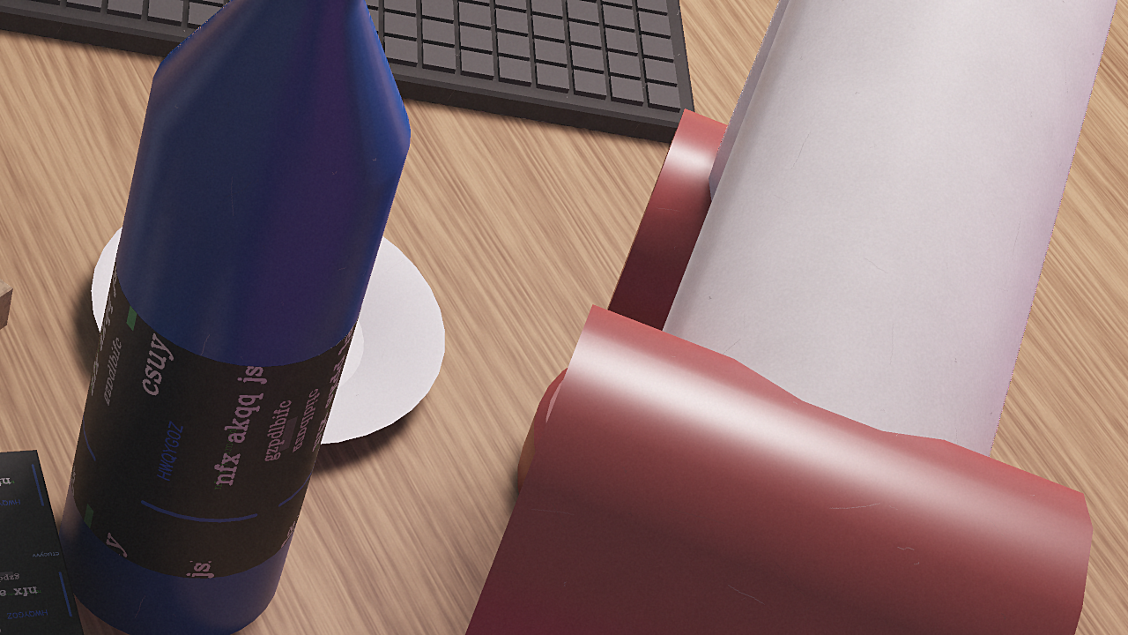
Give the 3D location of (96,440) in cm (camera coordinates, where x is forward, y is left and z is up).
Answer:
(95.2, 17.0, -4.5)

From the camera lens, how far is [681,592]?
20.48 inches

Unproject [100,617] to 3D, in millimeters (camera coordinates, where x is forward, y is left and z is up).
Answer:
(998, 176, -114)

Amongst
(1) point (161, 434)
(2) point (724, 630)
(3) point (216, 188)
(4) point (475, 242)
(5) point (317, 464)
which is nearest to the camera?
(2) point (724, 630)

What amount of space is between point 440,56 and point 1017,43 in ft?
2.183

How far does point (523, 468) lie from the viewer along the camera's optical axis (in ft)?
3.587

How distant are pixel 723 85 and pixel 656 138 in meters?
0.069

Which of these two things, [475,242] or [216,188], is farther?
[475,242]

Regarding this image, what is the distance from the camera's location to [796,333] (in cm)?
57.1

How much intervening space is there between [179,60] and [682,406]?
0.367 m

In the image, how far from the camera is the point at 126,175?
1176 millimetres

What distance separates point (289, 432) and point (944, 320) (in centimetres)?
39.7

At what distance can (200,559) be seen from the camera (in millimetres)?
966

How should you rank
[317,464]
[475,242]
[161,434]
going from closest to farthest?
[161,434]
[317,464]
[475,242]

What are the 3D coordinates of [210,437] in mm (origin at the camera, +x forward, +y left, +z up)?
(919, 124, -42)

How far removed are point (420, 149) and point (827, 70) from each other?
634 mm

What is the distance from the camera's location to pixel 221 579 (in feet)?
3.210

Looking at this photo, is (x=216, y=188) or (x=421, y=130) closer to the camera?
(x=216, y=188)

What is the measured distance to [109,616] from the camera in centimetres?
99.5

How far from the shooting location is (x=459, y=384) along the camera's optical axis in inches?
44.84

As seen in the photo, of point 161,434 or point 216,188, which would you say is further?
point 161,434

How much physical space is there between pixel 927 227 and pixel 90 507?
0.468m

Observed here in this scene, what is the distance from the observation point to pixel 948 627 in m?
0.523
